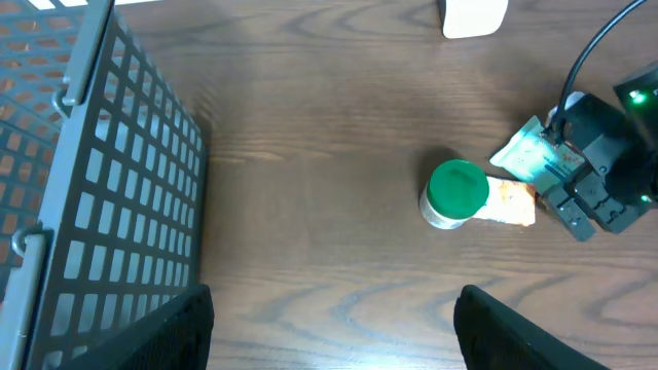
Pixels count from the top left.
* **the green-lidded jar at column 455, row 193 offset from gripper (L/R):** right 137 mm
* **end effector to the green-lidded jar at column 455, row 193 axial:** 256 mm
